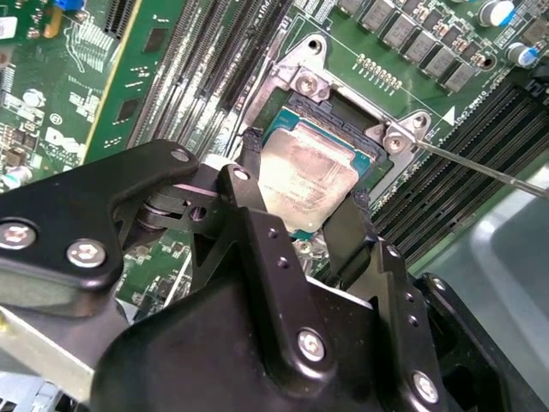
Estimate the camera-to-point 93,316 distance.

2.4 inches

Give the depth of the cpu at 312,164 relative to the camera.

5.5 inches

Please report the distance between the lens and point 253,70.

5.4 inches

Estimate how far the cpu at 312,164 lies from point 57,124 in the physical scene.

4.7 inches

